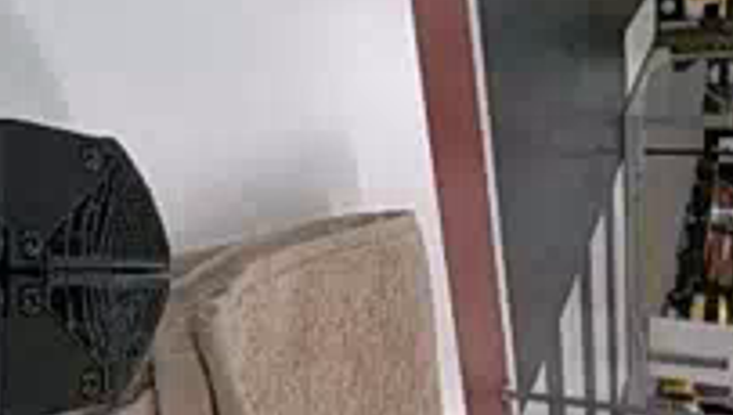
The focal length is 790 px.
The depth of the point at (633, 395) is 7.19 m.
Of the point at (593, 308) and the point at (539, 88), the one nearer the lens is the point at (539, 88).
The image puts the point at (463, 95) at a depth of 2.94 m.
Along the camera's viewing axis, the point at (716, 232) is 11.75 m out.
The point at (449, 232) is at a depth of 2.85 m.
